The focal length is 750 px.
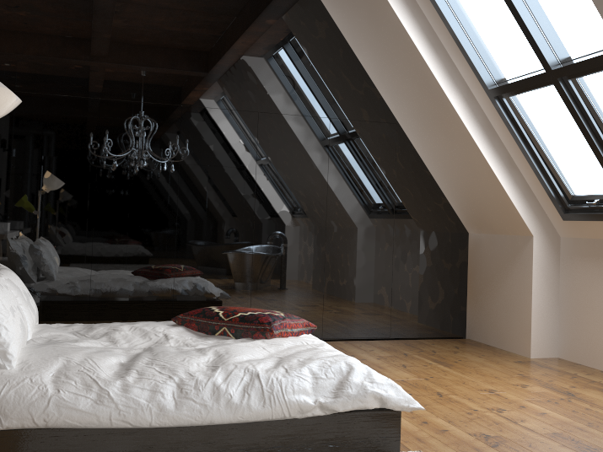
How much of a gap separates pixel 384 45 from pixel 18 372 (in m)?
4.17

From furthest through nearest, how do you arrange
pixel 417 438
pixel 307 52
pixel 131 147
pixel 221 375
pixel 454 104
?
pixel 307 52 → pixel 131 147 → pixel 454 104 → pixel 417 438 → pixel 221 375

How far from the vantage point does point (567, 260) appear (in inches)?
239

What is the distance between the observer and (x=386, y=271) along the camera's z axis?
6.91 metres

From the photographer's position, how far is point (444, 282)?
707 cm

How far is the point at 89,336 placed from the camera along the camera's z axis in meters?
4.18

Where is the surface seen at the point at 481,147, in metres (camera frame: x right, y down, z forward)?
(1.45, -0.63, 5.94)

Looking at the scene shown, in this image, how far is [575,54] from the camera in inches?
184

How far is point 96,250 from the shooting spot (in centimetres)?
620

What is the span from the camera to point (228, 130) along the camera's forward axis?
6.48 m

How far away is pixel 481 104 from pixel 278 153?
5.98 feet

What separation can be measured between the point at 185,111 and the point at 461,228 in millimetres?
2815

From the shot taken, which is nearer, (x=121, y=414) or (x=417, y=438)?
(x=121, y=414)

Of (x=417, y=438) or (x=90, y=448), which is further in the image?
(x=417, y=438)

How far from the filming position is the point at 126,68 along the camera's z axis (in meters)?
6.24

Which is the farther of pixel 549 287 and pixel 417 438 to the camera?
pixel 549 287

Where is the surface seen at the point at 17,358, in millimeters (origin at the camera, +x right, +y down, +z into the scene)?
(-1162, 542, 3175)

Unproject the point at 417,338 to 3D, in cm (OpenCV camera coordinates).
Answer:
(109, 105, 700)

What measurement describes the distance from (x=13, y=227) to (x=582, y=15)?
447cm

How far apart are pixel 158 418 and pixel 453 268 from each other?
446cm

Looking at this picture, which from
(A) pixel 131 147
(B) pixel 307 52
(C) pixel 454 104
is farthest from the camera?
(B) pixel 307 52

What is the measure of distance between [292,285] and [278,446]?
3.37 m

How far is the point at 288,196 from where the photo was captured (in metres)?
6.63
